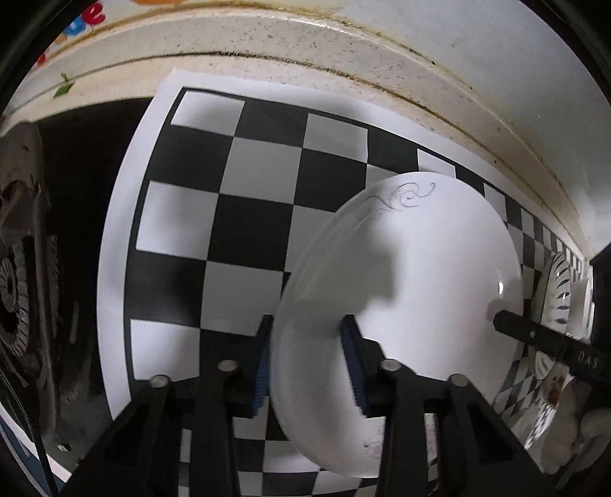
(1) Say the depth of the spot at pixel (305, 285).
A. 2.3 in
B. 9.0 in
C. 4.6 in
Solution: C. 4.6 in
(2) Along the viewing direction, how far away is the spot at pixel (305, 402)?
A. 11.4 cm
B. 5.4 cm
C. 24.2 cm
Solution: A. 11.4 cm
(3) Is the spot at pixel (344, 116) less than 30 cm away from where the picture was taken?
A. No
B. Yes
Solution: B. Yes
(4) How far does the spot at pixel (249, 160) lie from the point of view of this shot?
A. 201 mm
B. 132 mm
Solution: B. 132 mm
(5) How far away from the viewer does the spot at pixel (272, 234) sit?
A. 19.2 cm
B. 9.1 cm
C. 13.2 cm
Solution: C. 13.2 cm
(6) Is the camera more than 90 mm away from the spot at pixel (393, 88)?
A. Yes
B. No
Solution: A. Yes
